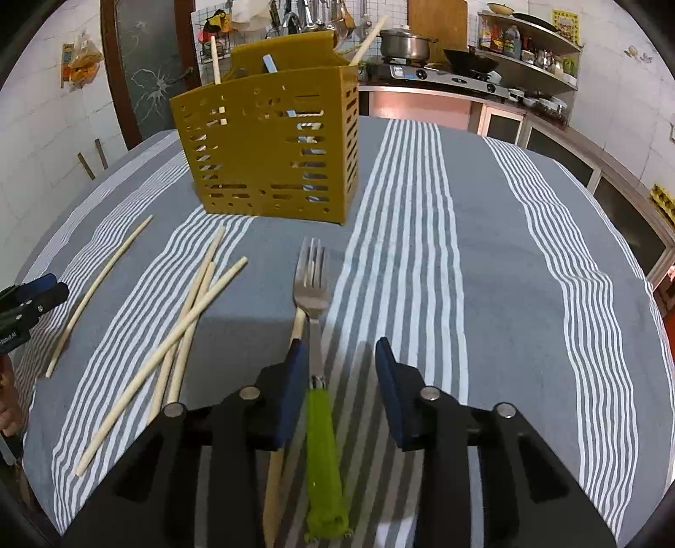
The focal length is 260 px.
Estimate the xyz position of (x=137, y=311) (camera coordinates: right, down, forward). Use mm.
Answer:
(-160, 27, 161)

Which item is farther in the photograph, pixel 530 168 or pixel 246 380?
pixel 530 168

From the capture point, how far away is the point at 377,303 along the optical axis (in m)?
0.16

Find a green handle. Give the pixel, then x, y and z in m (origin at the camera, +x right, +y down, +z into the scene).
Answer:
[321,426], at (-0.008, 0.069, 0.106)

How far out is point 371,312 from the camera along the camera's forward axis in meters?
0.16

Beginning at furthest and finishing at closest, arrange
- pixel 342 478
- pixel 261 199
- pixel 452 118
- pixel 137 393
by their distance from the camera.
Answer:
pixel 452 118, pixel 261 199, pixel 137 393, pixel 342 478

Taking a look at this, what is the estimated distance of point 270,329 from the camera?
15.2 cm

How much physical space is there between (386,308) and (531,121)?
1.50m

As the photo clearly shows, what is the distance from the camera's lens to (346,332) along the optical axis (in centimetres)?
15.0

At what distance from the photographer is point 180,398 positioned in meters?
0.12

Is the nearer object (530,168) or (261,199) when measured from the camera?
(261,199)

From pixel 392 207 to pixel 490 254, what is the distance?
98mm

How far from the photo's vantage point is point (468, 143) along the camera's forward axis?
352mm

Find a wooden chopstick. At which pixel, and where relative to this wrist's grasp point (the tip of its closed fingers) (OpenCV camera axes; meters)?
(275, 474), offset (-0.031, 0.059, -0.033)

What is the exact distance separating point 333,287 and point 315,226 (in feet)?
0.22

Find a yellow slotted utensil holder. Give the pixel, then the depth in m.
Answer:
[270,148], 0.175 m

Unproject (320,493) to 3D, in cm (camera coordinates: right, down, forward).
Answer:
(-0.7, 8.6, 7.6)

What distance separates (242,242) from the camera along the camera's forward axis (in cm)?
20.5

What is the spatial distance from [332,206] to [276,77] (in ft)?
0.37

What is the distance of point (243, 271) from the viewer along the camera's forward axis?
18.4 centimetres
